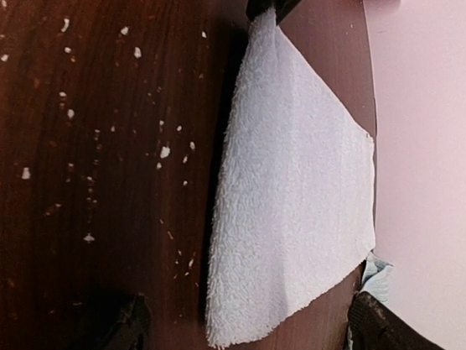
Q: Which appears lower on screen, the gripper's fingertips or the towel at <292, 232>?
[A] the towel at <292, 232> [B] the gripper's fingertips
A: [B]
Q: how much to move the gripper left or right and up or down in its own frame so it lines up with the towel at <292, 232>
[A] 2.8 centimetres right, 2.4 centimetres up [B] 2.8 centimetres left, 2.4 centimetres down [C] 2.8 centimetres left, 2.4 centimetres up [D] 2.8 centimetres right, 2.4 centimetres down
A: [D]
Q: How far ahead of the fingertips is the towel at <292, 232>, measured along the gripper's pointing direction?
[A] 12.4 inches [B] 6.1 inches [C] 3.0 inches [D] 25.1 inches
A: [C]
